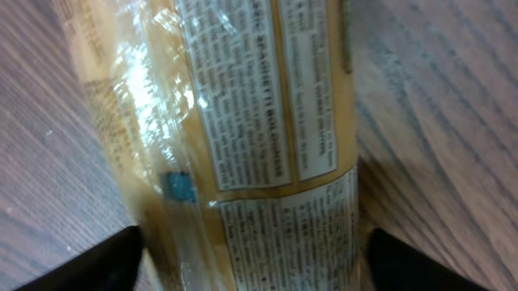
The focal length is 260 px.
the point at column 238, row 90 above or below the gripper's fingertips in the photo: above
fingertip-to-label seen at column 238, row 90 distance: 0.06 meters
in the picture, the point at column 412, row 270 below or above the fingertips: below
